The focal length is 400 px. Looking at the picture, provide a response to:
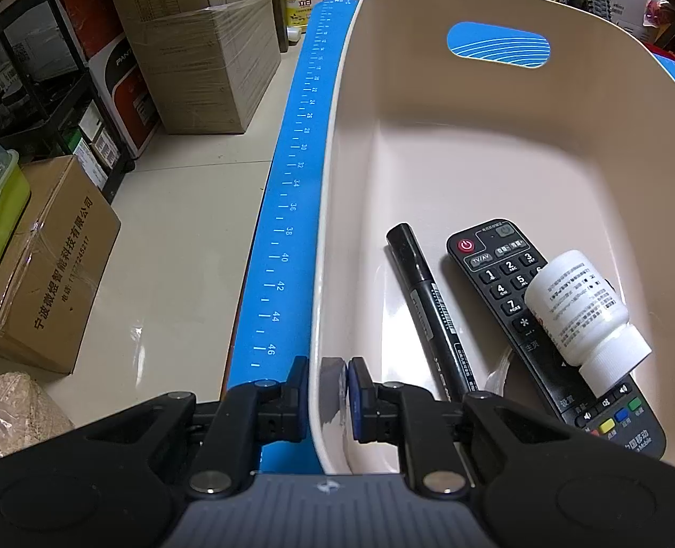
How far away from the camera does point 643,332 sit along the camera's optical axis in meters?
0.191

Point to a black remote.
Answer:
(537, 328)

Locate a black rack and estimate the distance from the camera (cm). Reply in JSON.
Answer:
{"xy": [25, 83], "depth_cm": 57.1}

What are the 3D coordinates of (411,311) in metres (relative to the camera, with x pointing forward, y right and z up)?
(0.214, 0.041, -0.021)

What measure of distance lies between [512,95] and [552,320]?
0.668 feet

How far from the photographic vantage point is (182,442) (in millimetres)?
75

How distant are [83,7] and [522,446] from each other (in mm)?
991

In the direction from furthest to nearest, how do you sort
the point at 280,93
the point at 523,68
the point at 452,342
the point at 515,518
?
the point at 280,93, the point at 523,68, the point at 452,342, the point at 515,518

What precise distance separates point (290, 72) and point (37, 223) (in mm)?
869

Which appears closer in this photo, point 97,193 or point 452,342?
point 452,342

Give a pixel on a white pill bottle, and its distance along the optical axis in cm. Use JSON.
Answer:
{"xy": [585, 318], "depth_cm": 13.9}

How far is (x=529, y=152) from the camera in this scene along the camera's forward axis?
276 mm

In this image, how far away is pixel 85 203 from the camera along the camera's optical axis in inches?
27.60

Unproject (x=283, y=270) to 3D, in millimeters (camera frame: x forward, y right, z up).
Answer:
(231, -31, 2)

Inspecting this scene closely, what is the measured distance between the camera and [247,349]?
20.7 cm

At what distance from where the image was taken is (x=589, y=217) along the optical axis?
0.243 m

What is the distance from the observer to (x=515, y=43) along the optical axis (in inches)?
14.67

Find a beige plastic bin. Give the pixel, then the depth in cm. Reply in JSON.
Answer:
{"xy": [515, 147], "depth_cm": 27.9}

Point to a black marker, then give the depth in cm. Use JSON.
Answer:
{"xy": [427, 307], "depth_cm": 20.5}

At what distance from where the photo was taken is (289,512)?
5.2 centimetres

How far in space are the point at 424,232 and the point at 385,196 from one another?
37mm

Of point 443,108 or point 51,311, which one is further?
point 51,311
